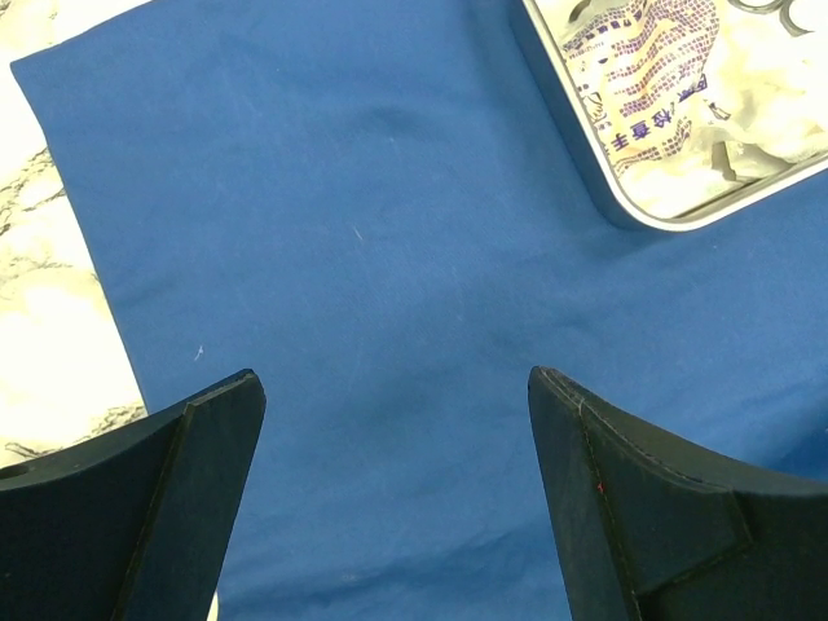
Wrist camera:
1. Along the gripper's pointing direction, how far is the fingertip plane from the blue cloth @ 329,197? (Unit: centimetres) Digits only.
13.3
